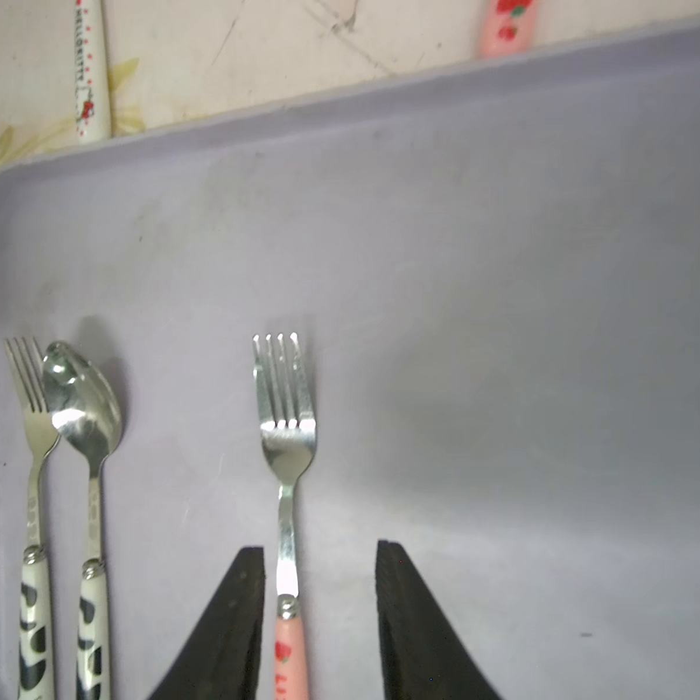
1. Distance and direction, both horizontal and vertical, from the gripper's aim to the tray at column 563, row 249? Measure in cm.
Right: 8.3 cm, then up: 5.5 cm.
2. how far till the fingertips are even with the tray
Measure in cm.
7.1 cm.
